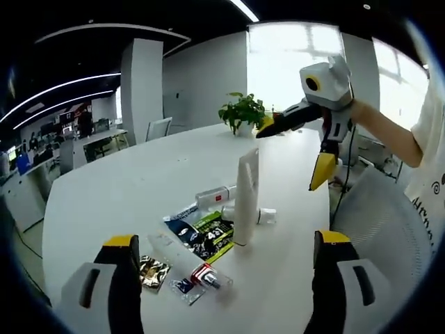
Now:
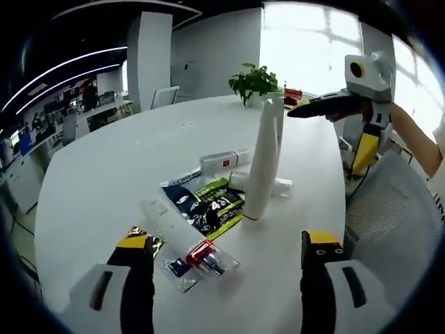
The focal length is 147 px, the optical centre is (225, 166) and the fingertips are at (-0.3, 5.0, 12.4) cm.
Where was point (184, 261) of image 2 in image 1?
[189, 280]
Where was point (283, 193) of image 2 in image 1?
[268, 220]
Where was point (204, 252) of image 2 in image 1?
[203, 273]
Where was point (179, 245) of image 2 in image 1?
[183, 269]
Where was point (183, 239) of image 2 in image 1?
[187, 263]
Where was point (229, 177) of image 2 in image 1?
[222, 211]
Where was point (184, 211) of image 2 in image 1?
[185, 241]
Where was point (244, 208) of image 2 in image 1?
[234, 236]
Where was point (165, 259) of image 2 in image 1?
[172, 280]
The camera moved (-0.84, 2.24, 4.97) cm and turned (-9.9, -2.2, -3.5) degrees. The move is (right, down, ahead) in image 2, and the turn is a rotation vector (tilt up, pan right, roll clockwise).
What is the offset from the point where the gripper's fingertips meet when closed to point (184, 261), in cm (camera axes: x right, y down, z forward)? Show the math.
Match in image 1: (189, 280)
Lens distortion: too large to triangulate
Depth ≈ 14.0 cm
Right of the camera ≈ -4.8 cm
Down from the camera ≈ 11.0 cm
Offset = (right, down, depth) - fingertips = (-4.8, 11.0, 14.0) - (-0.3, 5.0, 12.4) = (-4.5, 6.0, 1.6) cm
Would the fingertips close on that exact spot? no
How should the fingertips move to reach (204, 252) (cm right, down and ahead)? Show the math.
Match in image 1: (203, 273)
Lens distortion: too large to triangulate
Depth ≈ 14.2 cm
Right of the camera ≈ -2.4 cm
Down from the camera ≈ 9.6 cm
Offset = (right, down, depth) - fingertips = (-2.4, 9.6, 14.2) - (-0.3, 5.0, 12.4) = (-2.1, 4.6, 1.8) cm
Would the fingertips close on that exact spot? no
